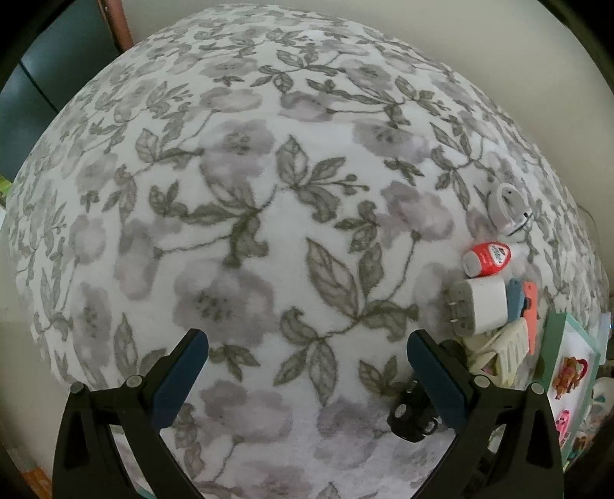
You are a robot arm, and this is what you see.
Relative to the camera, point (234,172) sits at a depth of 167 mm.
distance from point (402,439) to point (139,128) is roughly 380 mm
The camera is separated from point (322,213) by 164 mm.
